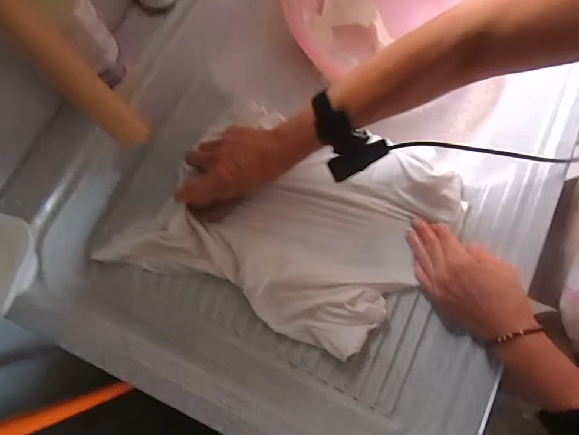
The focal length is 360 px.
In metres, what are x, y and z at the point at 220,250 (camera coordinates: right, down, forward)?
(-0.084, 0.040, 0.441)

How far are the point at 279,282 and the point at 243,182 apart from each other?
0.123m

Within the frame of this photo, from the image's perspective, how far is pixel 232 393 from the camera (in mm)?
365

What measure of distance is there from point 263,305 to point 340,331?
0.092 meters

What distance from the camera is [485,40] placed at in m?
0.255

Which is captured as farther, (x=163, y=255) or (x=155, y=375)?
(x=163, y=255)

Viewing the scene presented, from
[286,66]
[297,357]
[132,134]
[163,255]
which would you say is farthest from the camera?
[286,66]

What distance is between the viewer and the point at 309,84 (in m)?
0.713

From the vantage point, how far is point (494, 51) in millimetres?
257

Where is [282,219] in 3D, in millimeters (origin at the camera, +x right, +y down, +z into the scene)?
(-9, 3, 462)

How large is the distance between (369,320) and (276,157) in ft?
0.692

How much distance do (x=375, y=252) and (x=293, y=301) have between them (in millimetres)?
115

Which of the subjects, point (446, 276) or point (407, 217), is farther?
point (407, 217)

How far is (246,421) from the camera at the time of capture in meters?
0.351

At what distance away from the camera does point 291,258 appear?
1.411 feet

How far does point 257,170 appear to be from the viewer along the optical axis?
41.3cm

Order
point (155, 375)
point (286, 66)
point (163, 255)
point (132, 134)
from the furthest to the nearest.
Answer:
point (286, 66) → point (163, 255) → point (155, 375) → point (132, 134)

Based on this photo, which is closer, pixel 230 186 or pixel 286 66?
pixel 230 186

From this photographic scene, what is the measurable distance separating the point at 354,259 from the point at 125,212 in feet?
1.000

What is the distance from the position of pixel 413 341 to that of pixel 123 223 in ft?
1.286

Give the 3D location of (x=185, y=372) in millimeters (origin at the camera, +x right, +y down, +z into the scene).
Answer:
(-105, 157, 366)

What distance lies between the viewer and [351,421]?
384 mm

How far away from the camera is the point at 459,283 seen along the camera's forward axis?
1.200ft
